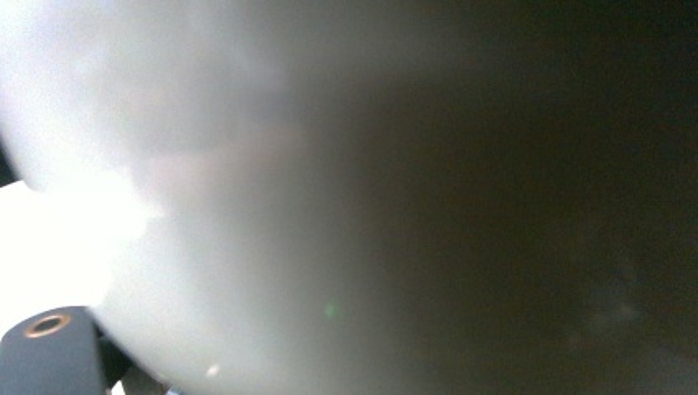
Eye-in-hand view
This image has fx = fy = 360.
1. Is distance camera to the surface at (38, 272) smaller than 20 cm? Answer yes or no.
no
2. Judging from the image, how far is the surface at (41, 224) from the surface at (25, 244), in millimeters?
36 mm
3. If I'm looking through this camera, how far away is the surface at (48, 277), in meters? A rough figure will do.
0.32 m
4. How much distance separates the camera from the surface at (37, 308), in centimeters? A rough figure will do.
29 cm
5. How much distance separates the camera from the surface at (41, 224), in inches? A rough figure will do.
15 in
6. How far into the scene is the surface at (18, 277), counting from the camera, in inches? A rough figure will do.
13 in
